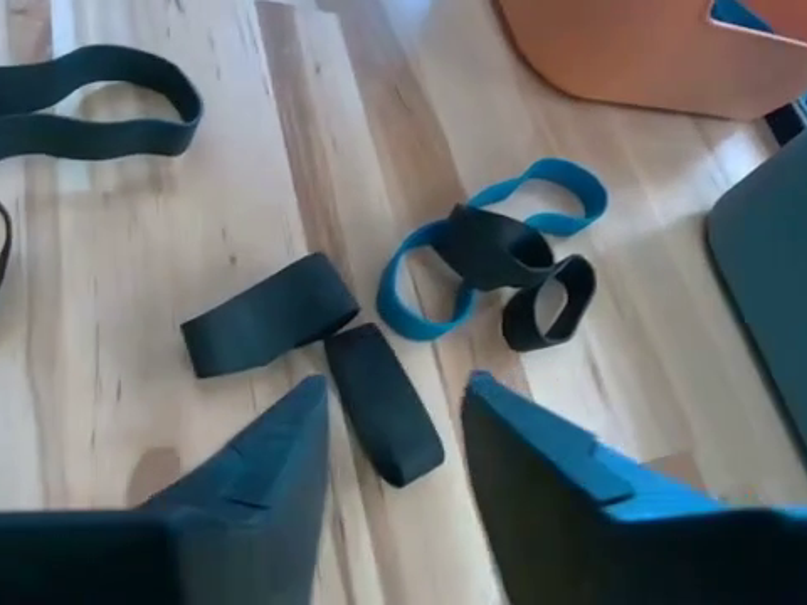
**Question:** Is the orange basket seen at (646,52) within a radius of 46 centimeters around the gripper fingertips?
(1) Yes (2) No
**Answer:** (1)

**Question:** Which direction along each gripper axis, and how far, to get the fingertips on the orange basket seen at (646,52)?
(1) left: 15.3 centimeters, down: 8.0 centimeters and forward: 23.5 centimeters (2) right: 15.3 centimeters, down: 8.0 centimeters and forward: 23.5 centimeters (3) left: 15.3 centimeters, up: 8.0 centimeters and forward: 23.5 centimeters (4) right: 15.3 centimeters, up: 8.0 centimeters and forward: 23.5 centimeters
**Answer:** (4)

